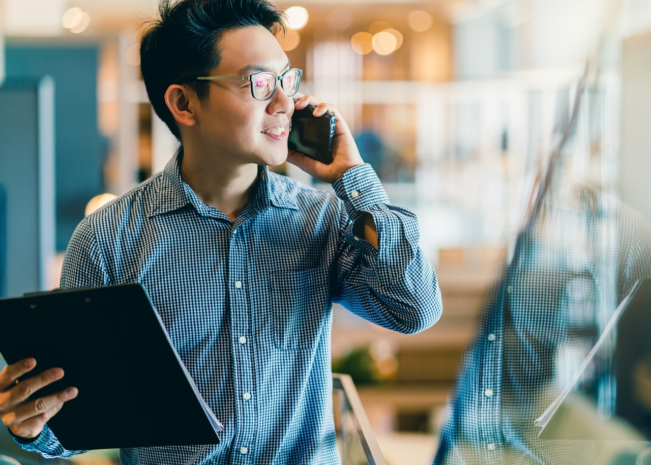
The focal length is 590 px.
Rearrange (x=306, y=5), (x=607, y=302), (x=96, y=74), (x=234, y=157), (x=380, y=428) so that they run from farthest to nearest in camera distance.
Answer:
1. (x=306, y=5)
2. (x=380, y=428)
3. (x=96, y=74)
4. (x=234, y=157)
5. (x=607, y=302)

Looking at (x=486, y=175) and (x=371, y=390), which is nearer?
(x=371, y=390)

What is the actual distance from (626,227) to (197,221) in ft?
2.82

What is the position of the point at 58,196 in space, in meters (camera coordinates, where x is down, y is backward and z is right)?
(-0.17, -2.76, -1.25)

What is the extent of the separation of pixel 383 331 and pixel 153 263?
13.1 feet

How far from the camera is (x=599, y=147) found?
0.33 meters

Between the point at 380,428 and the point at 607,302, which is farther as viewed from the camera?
the point at 380,428

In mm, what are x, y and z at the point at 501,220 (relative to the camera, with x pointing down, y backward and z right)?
(-115, -5680, 1687)

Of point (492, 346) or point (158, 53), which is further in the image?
point (158, 53)

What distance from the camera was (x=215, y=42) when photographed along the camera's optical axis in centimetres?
103

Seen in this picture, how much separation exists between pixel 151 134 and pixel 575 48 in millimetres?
5473

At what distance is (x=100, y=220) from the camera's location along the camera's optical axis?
104 centimetres

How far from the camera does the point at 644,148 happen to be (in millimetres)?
278

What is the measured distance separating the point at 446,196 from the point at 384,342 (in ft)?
6.43

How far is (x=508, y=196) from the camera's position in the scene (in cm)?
569

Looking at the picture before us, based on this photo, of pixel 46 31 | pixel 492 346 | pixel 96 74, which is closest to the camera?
pixel 492 346

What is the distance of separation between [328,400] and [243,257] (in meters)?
0.32

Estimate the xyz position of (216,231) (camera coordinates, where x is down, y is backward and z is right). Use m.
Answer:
(0.00, -1.09, -0.20)

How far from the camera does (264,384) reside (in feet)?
3.40

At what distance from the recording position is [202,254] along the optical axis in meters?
1.07

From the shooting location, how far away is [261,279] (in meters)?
1.08

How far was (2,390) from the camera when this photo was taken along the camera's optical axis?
848 millimetres

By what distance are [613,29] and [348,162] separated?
795 millimetres
